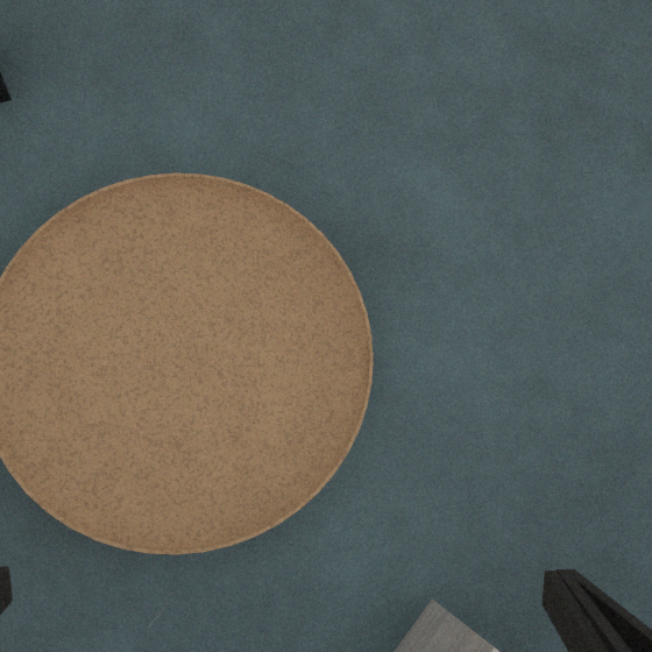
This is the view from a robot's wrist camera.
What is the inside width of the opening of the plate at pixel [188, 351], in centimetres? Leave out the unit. 16
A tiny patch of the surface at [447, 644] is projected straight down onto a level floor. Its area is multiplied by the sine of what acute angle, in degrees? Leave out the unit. 0
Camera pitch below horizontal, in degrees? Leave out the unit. 75
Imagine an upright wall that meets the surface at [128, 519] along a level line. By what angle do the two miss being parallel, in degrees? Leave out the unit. 66
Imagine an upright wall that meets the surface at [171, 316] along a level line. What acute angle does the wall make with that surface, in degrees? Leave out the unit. 90
